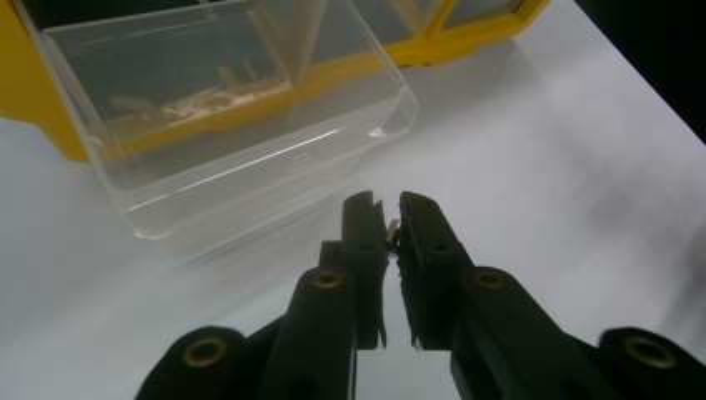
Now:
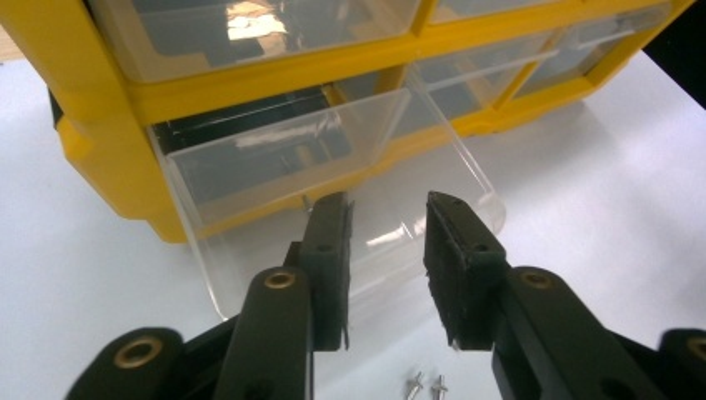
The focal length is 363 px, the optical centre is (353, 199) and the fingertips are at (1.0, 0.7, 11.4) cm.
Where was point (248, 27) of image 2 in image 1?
out of view
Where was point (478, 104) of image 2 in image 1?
[410, 31]
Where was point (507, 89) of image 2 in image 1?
[435, 15]
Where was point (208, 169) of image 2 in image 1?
[102, 60]
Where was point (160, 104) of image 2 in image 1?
out of view
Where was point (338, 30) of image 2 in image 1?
out of view
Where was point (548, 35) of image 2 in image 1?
out of view
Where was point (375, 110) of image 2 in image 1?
[298, 23]
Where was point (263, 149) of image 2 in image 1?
[170, 46]
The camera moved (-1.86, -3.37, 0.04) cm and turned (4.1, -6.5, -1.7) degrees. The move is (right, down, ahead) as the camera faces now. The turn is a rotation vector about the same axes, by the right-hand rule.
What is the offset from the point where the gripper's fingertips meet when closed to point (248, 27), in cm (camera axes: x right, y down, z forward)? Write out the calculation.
Same point in image 1: out of view, so can't triangulate
Depth ~ 12.8 cm
Right of the camera = (x - centre x) * depth / focal length = (248 - 353) * 12.8 / 363 = -3.7 cm
Down from the camera = (y - centre y) * depth / focal length = (27 - 199) * 12.8 / 363 = -6.1 cm
From the fingertips = (right, down, depth) - fingertips = (-3.7, -6.1, 12.8) - (1.0, 0.7, 11.4) = (-4.7, -6.8, 1.4) cm
Between the fingers? no
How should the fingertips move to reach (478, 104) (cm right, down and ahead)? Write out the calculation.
Same point in image 1: (410, 31)
Lens distortion: small
With the camera's turn undone = (410, 31) rotated by (-4.1, 6.5, 1.7) degrees = (455, 60)
Disparity in y = 60 - 104 = -44 px
Pixels from centre = 60 - 199 = -139 px
Depth = (focal length * move down - pixels from centre * move ahead) / disparity = (363 * (-3.37) - (-139) * 0.04) / (-44) = (-1223.31 - (-5.56)) / (-44) = -1217.75 / (-44) = 27.7 cm
Right of the camera ~ 9.7 cm
Down from the camera ~ -7.4 cm
From the fingertips = (right, down, depth) - fingertips = (9.7, -7.4, 27.7) - (1.0, 0.7, 11.4) = (8.7, -8.1, 16.3) cm
Between the fingers? no
